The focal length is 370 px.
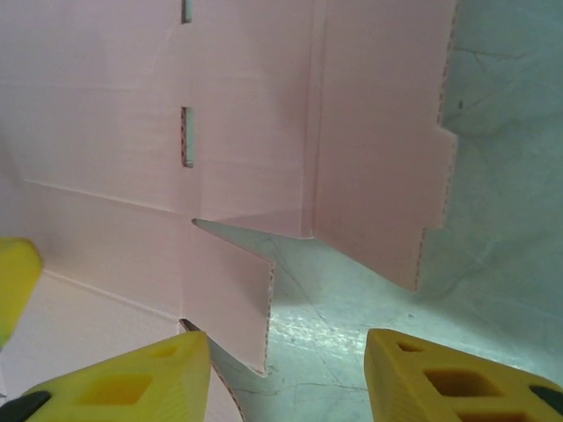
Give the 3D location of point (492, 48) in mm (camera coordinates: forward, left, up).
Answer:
(84, -48, 37)

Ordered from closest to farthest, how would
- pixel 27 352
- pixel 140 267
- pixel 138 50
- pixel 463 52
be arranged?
pixel 463 52 < pixel 138 50 < pixel 140 267 < pixel 27 352

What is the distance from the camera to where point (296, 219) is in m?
0.12

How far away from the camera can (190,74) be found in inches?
4.73

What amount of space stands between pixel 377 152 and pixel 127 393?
0.08 meters

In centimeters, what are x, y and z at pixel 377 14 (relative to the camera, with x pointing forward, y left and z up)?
(9.3, -2.4, 4.9)

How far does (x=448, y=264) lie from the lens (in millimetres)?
99

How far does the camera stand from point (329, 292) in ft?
0.38

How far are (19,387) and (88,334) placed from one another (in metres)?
0.09

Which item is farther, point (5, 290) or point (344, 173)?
point (5, 290)

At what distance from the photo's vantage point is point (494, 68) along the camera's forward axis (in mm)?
85

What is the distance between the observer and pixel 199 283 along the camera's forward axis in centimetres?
13.8

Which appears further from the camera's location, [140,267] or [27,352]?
[27,352]

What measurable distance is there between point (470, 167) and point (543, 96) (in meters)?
0.02

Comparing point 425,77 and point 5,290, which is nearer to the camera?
point 425,77

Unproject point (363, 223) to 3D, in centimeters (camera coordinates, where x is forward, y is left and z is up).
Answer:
(10.4, -2.3, -0.3)

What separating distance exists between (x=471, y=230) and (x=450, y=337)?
0.102ft

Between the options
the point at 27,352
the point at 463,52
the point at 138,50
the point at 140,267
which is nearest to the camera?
the point at 463,52

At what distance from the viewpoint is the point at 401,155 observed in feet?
0.31

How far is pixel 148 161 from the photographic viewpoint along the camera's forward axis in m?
0.14

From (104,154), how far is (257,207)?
69 mm

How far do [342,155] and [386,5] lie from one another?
0.04 meters

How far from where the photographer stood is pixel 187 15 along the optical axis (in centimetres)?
11.6
